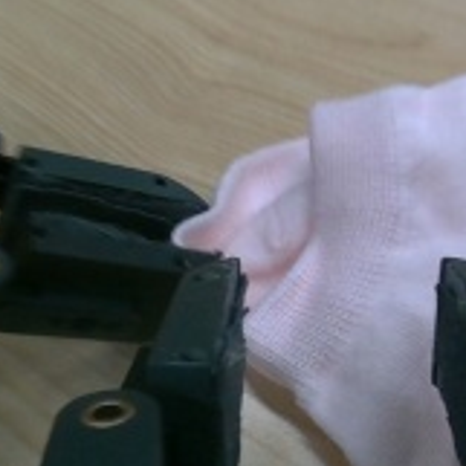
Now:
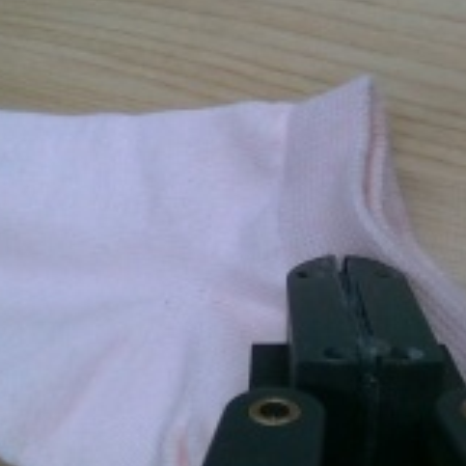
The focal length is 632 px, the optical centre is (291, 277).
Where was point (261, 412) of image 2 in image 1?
on the gripper
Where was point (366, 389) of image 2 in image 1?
on the gripper
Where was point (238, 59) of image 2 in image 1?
out of view
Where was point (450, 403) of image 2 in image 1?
on the gripper
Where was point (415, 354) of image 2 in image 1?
on the gripper
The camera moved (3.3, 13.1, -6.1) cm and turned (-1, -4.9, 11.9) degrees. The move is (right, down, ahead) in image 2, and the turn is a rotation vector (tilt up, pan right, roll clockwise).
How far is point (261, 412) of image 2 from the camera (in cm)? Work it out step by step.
Match in image 1: it moves with the camera, so can't triangulate
Depth by eye ≈ 7.1 cm
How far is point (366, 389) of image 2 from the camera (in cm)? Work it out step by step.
Match in image 1: it moves with the camera, so can't triangulate
Depth by eye ≈ 7.6 cm
